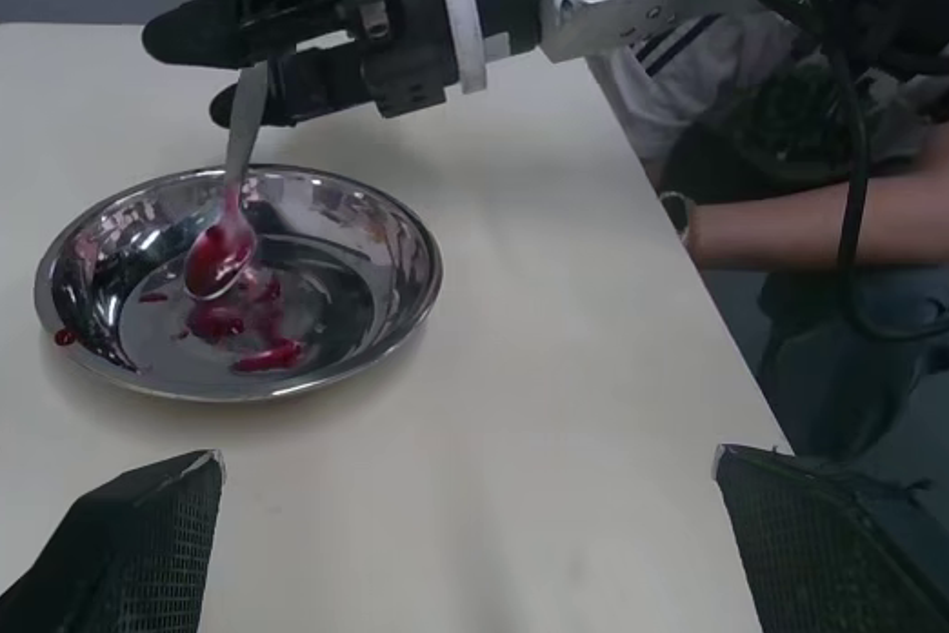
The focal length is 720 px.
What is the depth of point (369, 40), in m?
0.253
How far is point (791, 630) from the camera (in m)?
0.082
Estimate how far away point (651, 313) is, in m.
0.285
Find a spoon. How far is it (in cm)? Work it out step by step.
Pixel: (229, 222)
Opposite edges: (207, 300), (267, 94)
Size in the image = √((267 - 207)² + (300 - 94)²) = 215 px
Actual size ≈ 8.8 cm
Distance from the camera = focal length · actual size / size in the image = 720 · 8.8 / 215 = 29.5 cm
